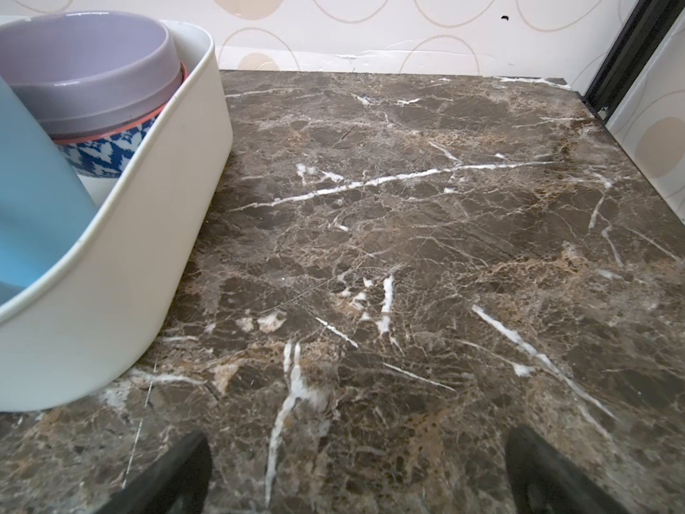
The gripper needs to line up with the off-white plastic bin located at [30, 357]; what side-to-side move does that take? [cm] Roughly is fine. left: 12
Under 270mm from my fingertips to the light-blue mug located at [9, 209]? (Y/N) Y
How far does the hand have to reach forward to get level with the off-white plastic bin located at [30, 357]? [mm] 24
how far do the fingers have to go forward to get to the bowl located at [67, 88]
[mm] 126
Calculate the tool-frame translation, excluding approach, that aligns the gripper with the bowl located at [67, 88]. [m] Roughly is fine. left: 0.15 and up: 0.10
